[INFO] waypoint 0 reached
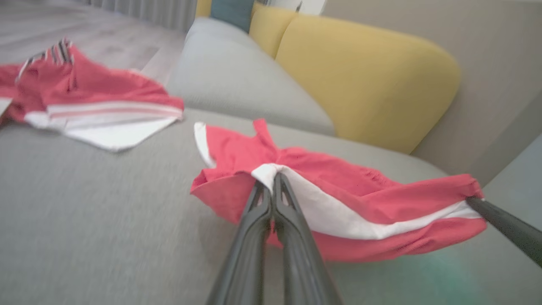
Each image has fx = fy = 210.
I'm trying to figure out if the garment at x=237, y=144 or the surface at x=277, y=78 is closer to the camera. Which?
garment at x=237, y=144

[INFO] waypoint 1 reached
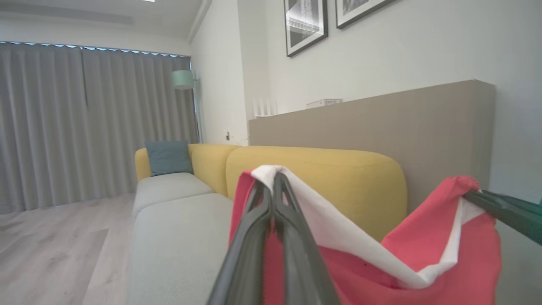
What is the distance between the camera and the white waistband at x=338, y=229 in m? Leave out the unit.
0.118

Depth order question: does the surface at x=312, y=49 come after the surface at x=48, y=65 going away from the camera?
no

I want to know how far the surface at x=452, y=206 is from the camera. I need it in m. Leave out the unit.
0.192

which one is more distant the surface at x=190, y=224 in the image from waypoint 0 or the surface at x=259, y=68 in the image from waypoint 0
surface at x=259, y=68 in the image from waypoint 0

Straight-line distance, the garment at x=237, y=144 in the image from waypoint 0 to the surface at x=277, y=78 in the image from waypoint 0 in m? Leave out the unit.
0.680

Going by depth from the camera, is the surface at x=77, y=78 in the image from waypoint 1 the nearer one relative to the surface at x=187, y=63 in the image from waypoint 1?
yes

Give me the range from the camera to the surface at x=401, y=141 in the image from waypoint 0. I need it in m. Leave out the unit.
0.742

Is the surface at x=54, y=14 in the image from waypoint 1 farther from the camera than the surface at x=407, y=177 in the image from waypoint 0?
yes

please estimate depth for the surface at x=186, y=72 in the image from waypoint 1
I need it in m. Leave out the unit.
2.829

